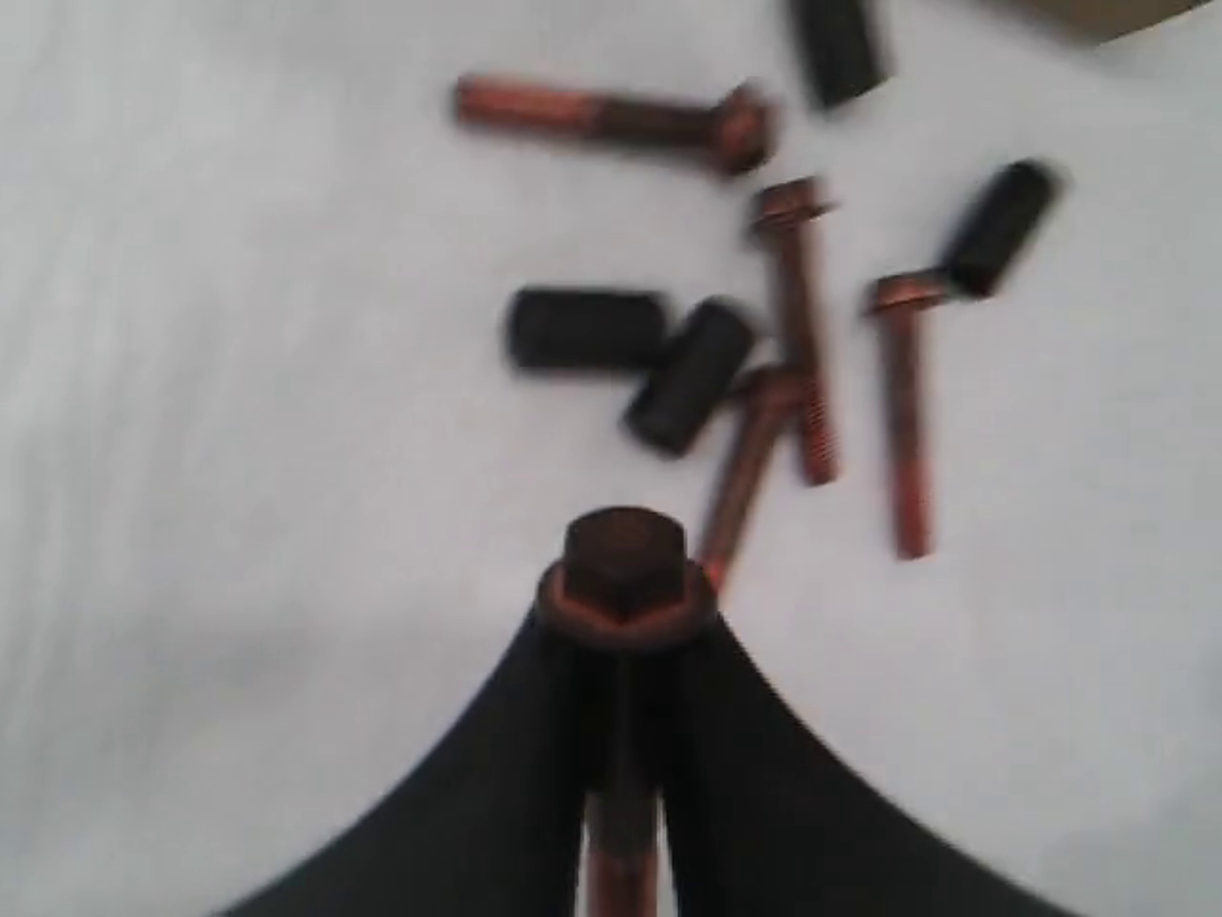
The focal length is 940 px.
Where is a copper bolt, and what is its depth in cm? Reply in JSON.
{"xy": [905, 295], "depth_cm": 21.3}
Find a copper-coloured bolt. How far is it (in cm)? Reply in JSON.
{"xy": [732, 132], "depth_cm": 18.5}
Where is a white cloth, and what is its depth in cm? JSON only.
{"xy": [291, 497], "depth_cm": 18.0}
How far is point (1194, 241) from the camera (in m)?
0.257
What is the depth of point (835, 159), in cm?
21.5
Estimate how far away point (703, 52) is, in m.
0.200
